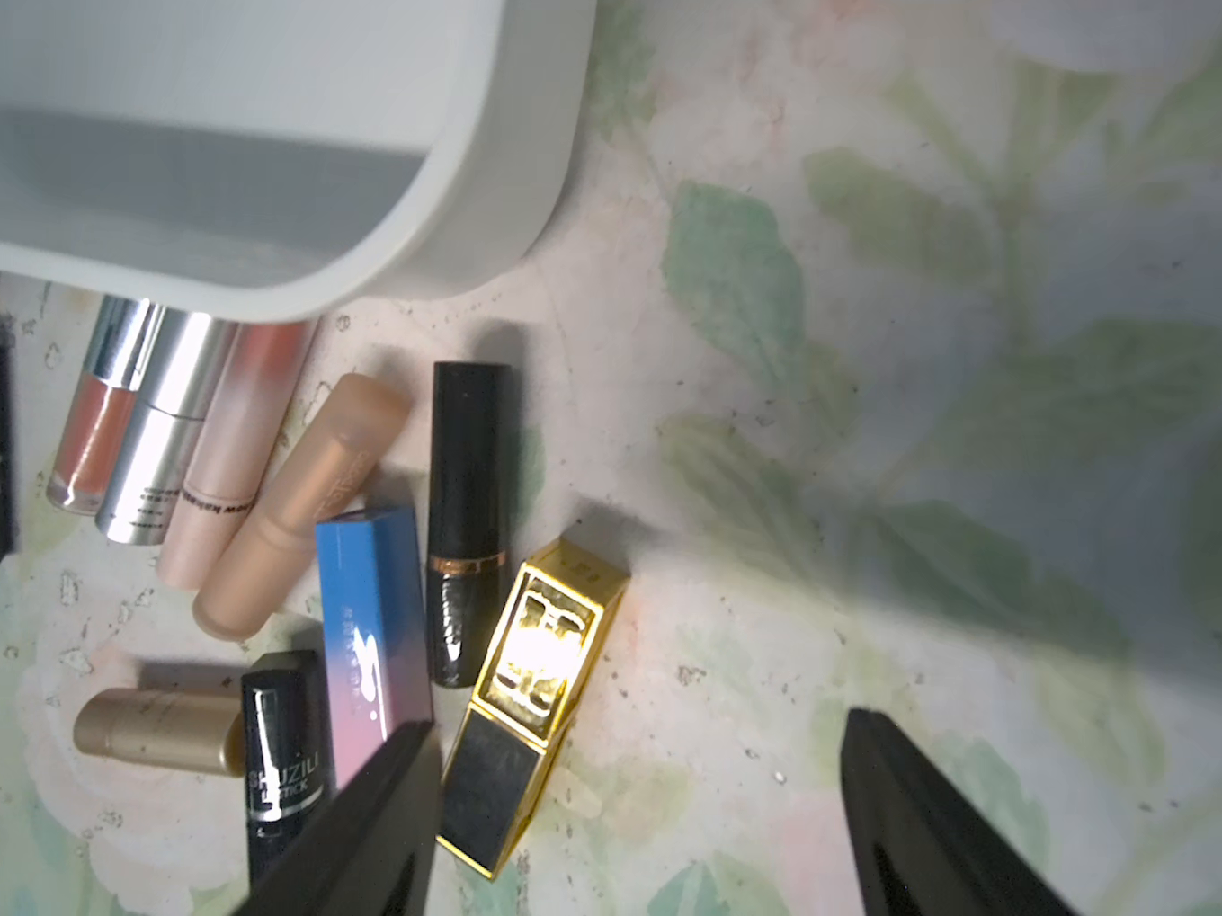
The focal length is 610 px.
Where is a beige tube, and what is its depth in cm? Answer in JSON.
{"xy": [351, 434], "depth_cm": 16.7}
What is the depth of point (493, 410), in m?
0.157
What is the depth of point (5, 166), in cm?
22.3
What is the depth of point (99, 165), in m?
0.209
